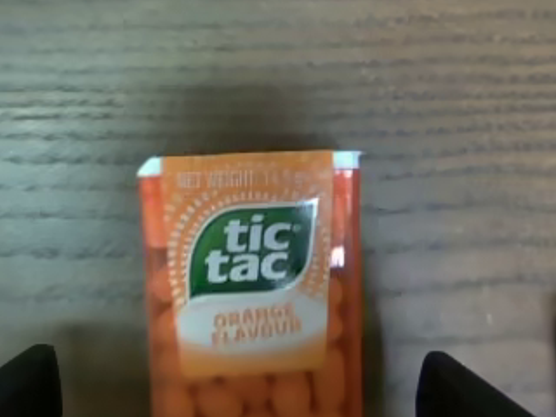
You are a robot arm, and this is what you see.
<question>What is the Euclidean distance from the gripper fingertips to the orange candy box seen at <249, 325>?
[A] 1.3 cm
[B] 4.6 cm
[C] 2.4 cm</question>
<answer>C</answer>
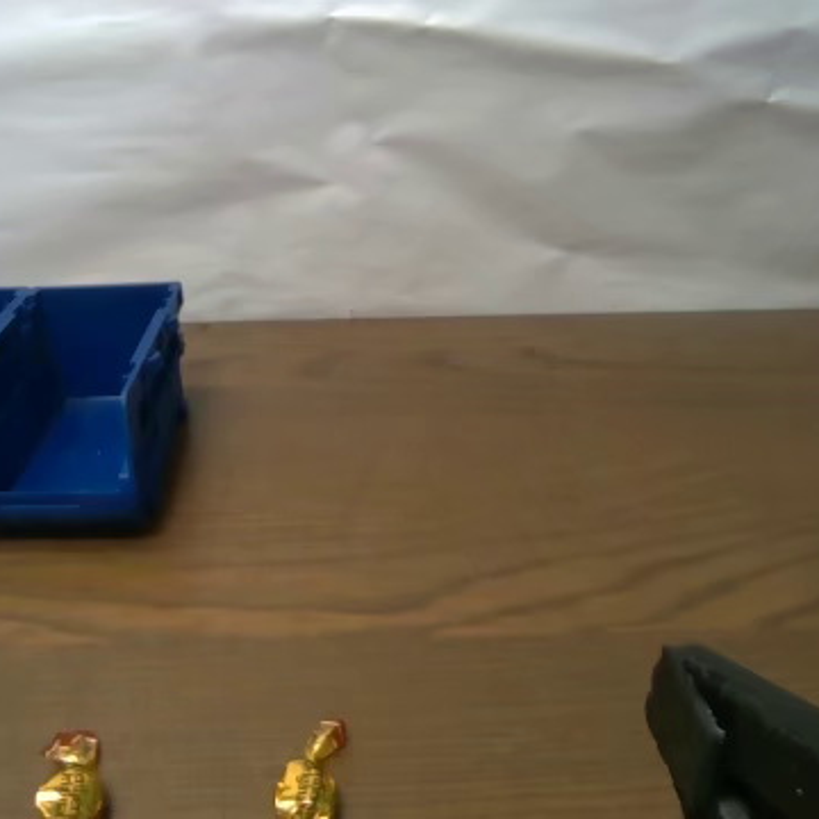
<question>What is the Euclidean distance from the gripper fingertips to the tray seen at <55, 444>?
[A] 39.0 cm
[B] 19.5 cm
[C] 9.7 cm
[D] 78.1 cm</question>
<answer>A</answer>
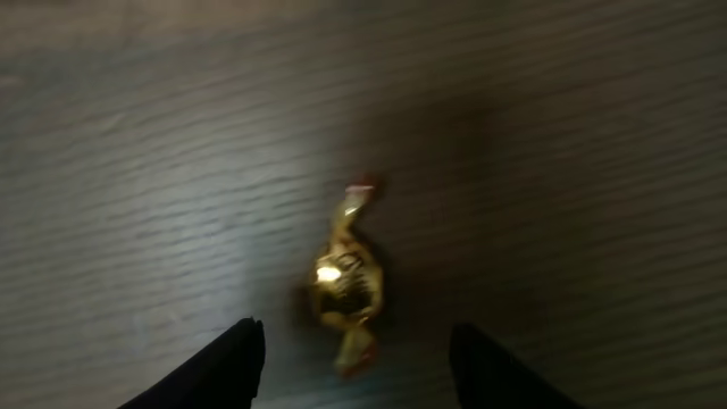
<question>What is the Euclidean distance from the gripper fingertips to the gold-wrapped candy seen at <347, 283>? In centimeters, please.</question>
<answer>1.2 cm.</answer>
